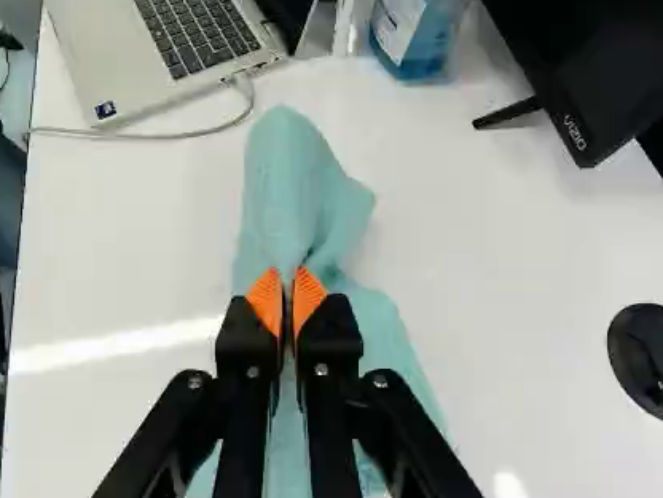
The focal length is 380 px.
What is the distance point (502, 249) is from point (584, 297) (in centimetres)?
7.2

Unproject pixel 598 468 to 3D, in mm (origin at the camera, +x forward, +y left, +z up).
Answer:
(301, -186, -153)

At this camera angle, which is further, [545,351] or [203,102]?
[203,102]

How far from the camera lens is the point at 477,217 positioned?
1.185 feet

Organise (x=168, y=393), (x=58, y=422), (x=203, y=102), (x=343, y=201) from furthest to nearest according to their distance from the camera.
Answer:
(x=203, y=102) → (x=58, y=422) → (x=343, y=201) → (x=168, y=393)

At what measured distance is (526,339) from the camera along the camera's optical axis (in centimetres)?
32.7

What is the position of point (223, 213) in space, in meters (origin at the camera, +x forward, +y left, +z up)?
(0.335, 0.097, 0.033)

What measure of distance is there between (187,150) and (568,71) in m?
0.341

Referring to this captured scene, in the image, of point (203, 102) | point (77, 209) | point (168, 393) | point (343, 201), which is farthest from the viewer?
point (203, 102)

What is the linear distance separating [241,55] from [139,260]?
0.240 m

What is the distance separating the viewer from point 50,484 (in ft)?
0.822

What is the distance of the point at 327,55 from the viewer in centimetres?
41.5

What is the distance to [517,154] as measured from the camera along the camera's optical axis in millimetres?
392

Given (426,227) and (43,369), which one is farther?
(426,227)

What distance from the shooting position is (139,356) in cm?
28.6

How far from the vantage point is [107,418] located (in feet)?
0.883

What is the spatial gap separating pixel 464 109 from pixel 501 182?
0.090m

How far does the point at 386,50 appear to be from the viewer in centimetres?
39.1

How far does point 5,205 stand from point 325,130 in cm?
50.4

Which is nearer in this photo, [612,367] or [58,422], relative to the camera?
[58,422]

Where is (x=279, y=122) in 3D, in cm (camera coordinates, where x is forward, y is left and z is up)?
(19.9, 2.8, 6.8)

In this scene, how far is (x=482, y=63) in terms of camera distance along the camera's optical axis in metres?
0.433

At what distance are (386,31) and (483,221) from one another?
211 mm
